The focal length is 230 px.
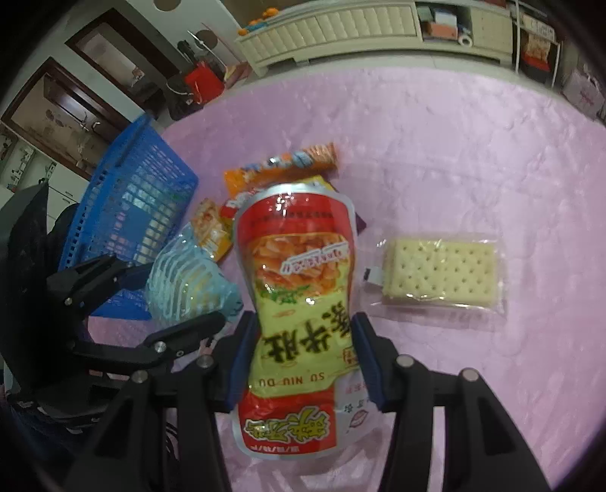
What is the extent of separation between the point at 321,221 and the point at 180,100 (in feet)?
6.63

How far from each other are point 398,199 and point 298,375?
145 millimetres

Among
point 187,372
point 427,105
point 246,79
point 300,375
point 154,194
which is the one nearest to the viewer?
point 187,372

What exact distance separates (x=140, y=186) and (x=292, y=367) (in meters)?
0.25

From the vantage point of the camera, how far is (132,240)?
21.0 cm

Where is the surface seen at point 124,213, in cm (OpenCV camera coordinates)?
(-19.5, -4.8, 19.2)

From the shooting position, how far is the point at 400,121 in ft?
0.62

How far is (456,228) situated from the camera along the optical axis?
0.14 metres

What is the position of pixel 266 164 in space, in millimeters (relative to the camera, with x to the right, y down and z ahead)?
(-33, -80, 186)

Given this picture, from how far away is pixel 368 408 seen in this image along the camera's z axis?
0.09 m

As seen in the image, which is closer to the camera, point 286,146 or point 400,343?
point 400,343

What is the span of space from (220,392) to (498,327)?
0.16m

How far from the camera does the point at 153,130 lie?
8.00 inches

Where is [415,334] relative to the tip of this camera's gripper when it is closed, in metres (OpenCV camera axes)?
(0.071, 0.014, 0.003)

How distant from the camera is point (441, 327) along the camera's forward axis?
12.6cm

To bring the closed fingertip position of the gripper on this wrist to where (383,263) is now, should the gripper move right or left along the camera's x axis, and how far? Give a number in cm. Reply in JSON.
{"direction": "right", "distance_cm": 5.4}

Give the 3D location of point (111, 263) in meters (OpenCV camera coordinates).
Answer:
(-0.143, 0.005, 0.127)

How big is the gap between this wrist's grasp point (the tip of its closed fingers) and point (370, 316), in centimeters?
4.7

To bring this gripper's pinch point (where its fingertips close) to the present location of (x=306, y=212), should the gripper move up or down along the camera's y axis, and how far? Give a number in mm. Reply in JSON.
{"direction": "up", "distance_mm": 57}

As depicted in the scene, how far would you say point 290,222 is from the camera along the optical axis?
10.6 cm

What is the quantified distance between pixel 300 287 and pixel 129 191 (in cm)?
22.8

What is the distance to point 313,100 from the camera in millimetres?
253

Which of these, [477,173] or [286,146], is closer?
[477,173]

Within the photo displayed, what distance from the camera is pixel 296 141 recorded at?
23.4 cm

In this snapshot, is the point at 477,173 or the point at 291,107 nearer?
the point at 477,173

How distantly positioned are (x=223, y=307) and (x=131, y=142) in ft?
0.70

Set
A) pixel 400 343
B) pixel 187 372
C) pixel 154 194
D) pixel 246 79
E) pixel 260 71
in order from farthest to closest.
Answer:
pixel 246 79, pixel 260 71, pixel 154 194, pixel 400 343, pixel 187 372
